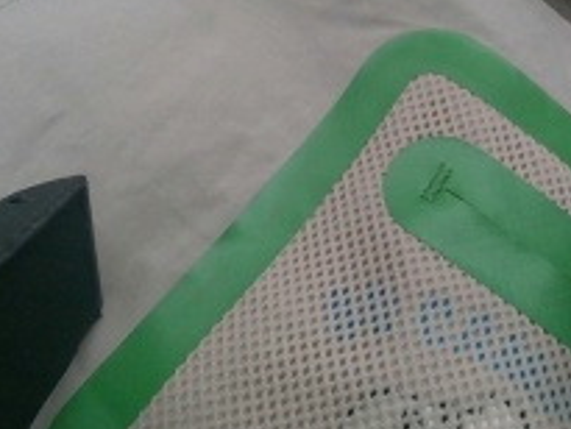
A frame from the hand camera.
What's the distance from my viewpoint to the point at column 499, row 6? In centimetres, please. Tell me briefly.
=> It's roughly 13.6 cm from the lens.
Determine whether the point at column 408, row 179 is positioned at a distance of less than 20 cm from the camera. Reply YES or NO.
=> YES.
Which one is closer up, the point at column 516, row 371 or the point at column 149, row 110? Tell me briefly.
=> The point at column 516, row 371, by the look of it.
Give me the range from the camera to the point at column 118, row 408. In centimetres, please. Tell me briefly.
=> Approximately 11.5 cm.
